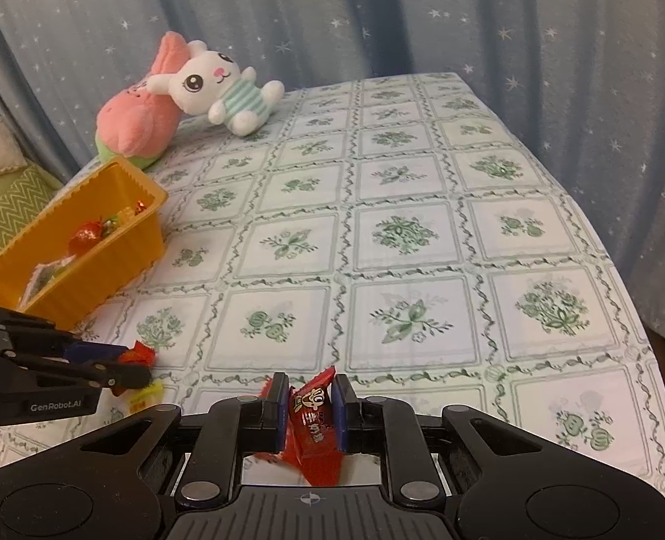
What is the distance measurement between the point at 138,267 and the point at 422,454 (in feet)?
1.142

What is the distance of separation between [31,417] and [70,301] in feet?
0.624

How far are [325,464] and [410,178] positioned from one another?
276 mm

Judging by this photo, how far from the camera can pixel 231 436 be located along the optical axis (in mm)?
73

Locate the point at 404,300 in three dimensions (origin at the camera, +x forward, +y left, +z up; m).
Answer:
(0.258, -0.050, -0.021)

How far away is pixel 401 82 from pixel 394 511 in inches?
26.03

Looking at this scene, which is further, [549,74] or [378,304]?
[549,74]

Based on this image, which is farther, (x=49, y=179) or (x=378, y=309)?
(x=49, y=179)

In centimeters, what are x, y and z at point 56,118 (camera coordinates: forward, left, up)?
(103.7, 101.7, 59.4)

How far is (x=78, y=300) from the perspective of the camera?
30.0cm

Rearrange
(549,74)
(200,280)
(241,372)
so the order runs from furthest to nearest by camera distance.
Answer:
(549,74) > (200,280) > (241,372)

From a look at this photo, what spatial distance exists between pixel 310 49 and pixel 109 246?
55.7 centimetres

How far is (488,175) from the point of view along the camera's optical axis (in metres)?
0.338

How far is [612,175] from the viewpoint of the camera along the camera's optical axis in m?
0.609

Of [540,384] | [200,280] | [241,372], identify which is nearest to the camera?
[540,384]

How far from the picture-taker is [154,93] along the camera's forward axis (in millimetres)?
479

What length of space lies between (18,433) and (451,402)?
36.3cm

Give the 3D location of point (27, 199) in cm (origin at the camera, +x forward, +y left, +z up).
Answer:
(100.0, 108.5, 27.5)

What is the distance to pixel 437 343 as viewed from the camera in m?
0.227

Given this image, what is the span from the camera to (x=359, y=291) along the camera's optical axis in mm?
272

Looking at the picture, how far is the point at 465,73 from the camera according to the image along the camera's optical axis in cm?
62.3

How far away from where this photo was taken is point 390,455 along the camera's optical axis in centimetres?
6.8

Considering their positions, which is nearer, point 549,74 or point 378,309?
point 378,309
